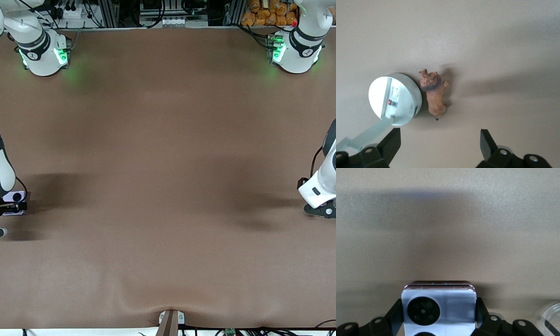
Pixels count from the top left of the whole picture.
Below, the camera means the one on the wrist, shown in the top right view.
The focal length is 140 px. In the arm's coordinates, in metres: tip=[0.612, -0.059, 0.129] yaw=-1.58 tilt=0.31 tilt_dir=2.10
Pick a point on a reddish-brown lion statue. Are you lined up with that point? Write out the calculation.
Reddish-brown lion statue: pixel (433, 95)
Spot straight below the gripper: (461, 99)
Error right in the image ≈ -0.037 m
Error up in the image ≈ 0.027 m
Image right, in the arm's axes = (cos(yaw), sin(yaw)) = (cos(-1.58), sin(-1.58)) = (-0.009, -1.000)
Image up, in the arm's axes = (-sin(yaw), cos(yaw)) = (1.000, -0.009)
Move = error right × image right + error up × image up = -0.037 × (-0.009, -1.000) + 0.027 × (1.000, -0.009) = (0.027, 0.037) m
New position = tip + move = (0.612, -0.059) + (0.027, 0.037) = (0.639, -0.022) m
Length of the move = √(0.027² + 0.037²) = 0.046 m
Lined up (within 0.02 m)? 0.046 ≥ 0.02, so no
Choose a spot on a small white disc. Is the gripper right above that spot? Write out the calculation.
Small white disc: pixel (395, 98)
Spot straight below the gripper: (461, 99)
Error right in the image ≈ -0.145 m
Error up in the image ≈ 0.000 m
Image right, in the arm's axes = (cos(yaw), sin(yaw)) = (cos(-1.58), sin(-1.58)) = (-0.009, -1.000)
Image up, in the arm's axes = (-sin(yaw), cos(yaw)) = (1.000, -0.009)
Move = error right × image right + error up × image up = -0.145 × (-0.009, -1.000) + 0.000 × (1.000, -0.009) = (0.001, 0.145) m
New position = tip + move = (0.612, -0.059) + (0.001, 0.145) = (0.613, 0.086) m
Length of the move = √(0.001² + 0.145²) = 0.145 m
Lined up (within 0.02 m)? 0.145 ≥ 0.02, so no
